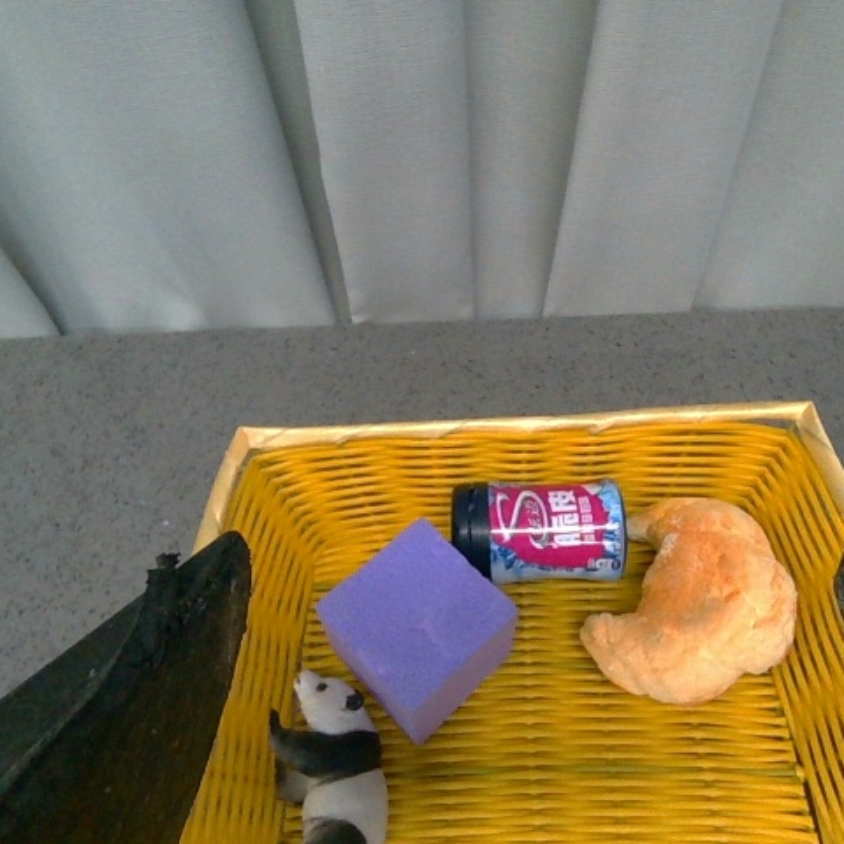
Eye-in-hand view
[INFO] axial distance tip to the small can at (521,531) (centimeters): 16.5
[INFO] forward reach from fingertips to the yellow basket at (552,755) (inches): 4.3
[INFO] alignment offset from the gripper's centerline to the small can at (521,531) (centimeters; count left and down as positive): (-1.1, 12.4)
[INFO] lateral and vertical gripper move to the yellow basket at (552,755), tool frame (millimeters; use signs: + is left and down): (-24, 200)
